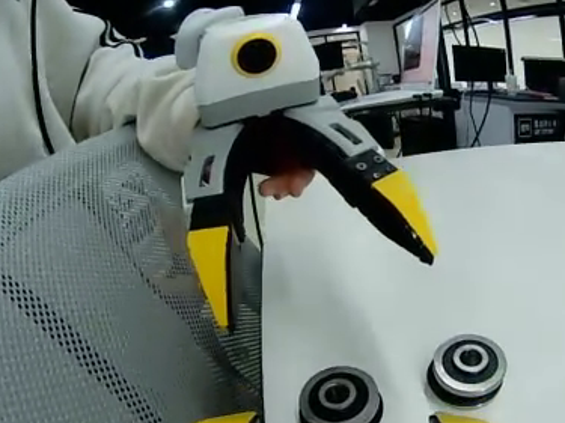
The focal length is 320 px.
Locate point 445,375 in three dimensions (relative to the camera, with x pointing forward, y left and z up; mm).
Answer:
(129, -80, -81)

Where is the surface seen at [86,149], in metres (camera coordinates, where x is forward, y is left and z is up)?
(0.220, 0.158, 0.056)

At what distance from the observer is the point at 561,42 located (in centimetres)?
203.1

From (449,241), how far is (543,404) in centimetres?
18.8

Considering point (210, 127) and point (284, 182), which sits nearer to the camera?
point (210, 127)

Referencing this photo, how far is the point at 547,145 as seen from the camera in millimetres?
533

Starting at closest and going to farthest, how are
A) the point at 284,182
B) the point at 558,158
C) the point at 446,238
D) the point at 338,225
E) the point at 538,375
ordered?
the point at 538,375, the point at 284,182, the point at 446,238, the point at 338,225, the point at 558,158

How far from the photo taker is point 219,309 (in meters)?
0.127

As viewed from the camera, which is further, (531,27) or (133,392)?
(531,27)

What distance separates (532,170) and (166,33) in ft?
16.215

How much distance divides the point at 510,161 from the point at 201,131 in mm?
521

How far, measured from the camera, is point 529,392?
0.113m

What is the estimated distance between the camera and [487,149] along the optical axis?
1.786 ft

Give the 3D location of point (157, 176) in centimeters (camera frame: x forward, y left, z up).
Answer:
(28.0, 11.6, 3.5)

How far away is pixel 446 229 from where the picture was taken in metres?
0.295

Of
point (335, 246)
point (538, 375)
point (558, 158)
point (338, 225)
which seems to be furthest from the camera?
point (558, 158)

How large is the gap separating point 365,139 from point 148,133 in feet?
0.660

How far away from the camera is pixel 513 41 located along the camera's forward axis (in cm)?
273.7

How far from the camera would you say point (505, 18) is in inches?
104.71

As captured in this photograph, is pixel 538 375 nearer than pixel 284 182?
Yes

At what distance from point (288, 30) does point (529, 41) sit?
4.065 meters

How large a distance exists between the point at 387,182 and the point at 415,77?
29.53 inches

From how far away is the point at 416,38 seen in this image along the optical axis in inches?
29.13
